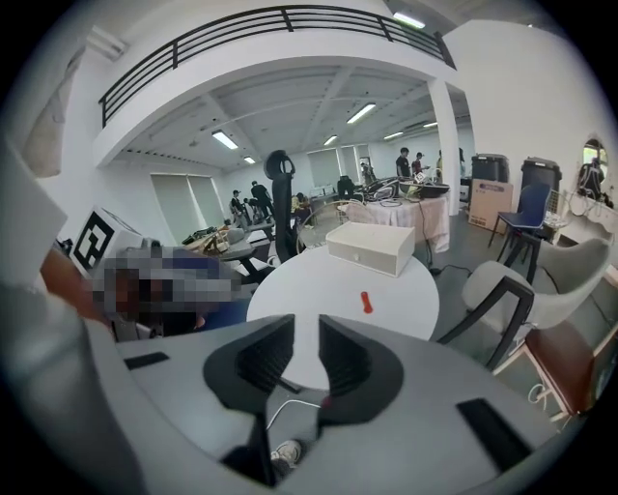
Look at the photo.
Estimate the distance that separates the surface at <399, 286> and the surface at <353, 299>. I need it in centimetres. 11.5 cm
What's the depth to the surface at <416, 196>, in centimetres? 92.3 cm
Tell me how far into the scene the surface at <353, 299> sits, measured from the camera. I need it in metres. 0.321 m
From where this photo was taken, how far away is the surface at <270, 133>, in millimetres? 3499 mm
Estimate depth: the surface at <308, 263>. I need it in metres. 0.522 m
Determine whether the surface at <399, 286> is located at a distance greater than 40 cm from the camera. no
